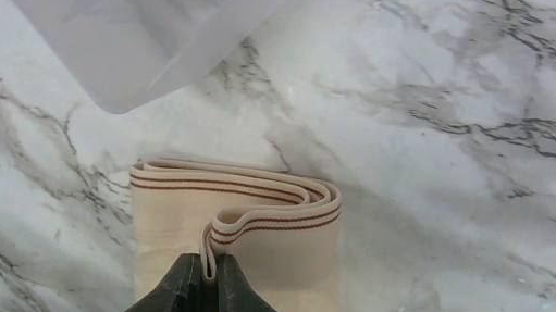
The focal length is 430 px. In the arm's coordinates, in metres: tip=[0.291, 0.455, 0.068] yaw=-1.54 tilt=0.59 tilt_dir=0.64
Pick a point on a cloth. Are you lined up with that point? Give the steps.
Cloth: at (273, 220)
Going straight down, the gripper lands at: (222, 249)
Error right in the picture ≈ 0.016 m
Error up in the picture ≈ 0.010 m
Picture right, in the arm's axes = (cos(yaw), sin(yaw)) = (cos(-1.54), sin(-1.54)) = (0.031, -1.000)
Picture up, in the arm's axes = (-sin(yaw), cos(yaw)) = (1.000, 0.031)
Move = error right * picture right + error up * picture up = 0.016 * (0.031, -1.000) + 0.010 * (1.000, 0.031) = (0.010, -0.016) m
New position = tip + move = (0.291, 0.455) + (0.010, -0.016) = (0.301, 0.439) m
Distance to move = sqrt(0.010^2 + (-0.016)^2) = 0.019 m
Lined up (within 0.02 m)? 0.019 < 0.02, so yes
